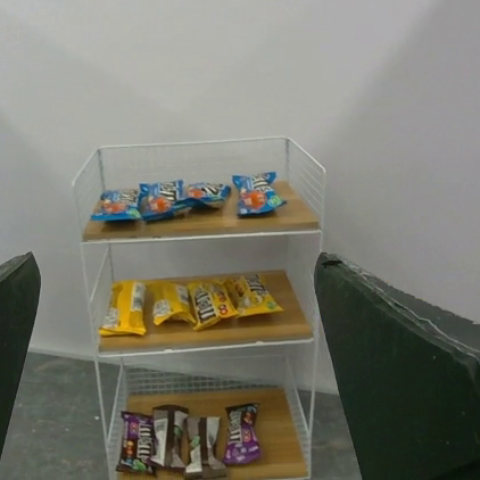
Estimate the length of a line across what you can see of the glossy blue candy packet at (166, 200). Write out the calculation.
Actual size: about 5.7 cm
Endpoints: (141, 203), (184, 198)
Size in the image = sqrt((184 - 141)^2 + (203 - 198)^2) = 43 px
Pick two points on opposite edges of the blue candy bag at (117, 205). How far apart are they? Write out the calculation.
Actual size: about 5.3 cm
Endpoints: (97, 206), (139, 204)
Size in the image = sqrt((139 - 97)^2 + (206 - 204)^2) = 42 px
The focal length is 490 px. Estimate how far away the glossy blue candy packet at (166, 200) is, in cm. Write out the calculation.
Depth = focal length * actual size / size in the image = 490 * 5.7 / 43 = 65.0 cm
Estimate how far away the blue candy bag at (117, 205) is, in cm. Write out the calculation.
Depth = focal length * actual size / size in the image = 490 * 5.3 / 42 = 61.8 cm
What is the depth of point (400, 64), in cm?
72.3
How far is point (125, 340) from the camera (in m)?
0.670
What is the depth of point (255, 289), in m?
0.718
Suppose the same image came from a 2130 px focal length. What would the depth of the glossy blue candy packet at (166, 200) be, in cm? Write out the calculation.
Depth = focal length * actual size / size in the image = 2130 * 5.7 / 43 = 282.3 cm
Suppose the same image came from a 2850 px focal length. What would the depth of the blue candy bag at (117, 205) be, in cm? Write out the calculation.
Depth = focal length * actual size / size in the image = 2850 * 5.3 / 42 = 359.6 cm
